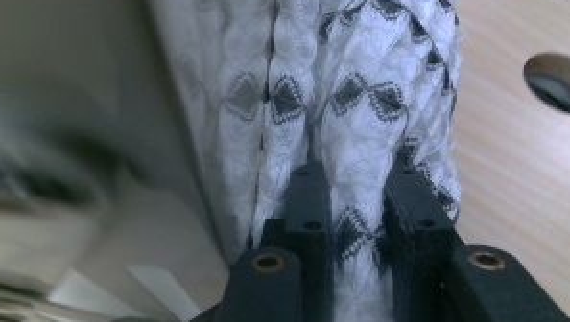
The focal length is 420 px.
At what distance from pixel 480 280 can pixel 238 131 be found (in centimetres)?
6.1

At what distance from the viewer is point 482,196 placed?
200mm

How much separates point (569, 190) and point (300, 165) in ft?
0.578

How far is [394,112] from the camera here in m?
0.092

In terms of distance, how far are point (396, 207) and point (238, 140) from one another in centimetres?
4.1

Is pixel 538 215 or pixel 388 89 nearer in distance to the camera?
pixel 388 89

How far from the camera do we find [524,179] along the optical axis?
206 mm

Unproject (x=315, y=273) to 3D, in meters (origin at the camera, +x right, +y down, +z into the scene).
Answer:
(0.006, 0.021, 0.076)

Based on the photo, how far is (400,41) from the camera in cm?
9.9

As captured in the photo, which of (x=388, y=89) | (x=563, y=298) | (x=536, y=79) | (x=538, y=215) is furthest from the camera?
(x=536, y=79)

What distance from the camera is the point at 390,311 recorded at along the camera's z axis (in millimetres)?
80

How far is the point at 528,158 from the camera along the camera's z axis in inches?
8.38

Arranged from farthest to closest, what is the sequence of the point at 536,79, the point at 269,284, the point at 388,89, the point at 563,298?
the point at 536,79
the point at 563,298
the point at 388,89
the point at 269,284

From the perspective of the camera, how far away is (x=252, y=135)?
0.101 meters

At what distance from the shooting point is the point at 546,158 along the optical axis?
21.3 cm

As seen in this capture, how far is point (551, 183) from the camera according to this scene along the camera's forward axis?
0.205 meters

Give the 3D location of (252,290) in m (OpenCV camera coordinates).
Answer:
(-0.005, 0.020, 0.063)

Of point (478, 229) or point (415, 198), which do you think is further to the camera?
point (478, 229)

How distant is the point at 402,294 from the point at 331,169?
30 mm

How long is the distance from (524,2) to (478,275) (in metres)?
0.285

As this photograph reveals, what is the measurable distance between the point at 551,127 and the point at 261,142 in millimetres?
198

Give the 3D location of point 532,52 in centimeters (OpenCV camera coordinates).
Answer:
(15.7, -6.9, 25.4)
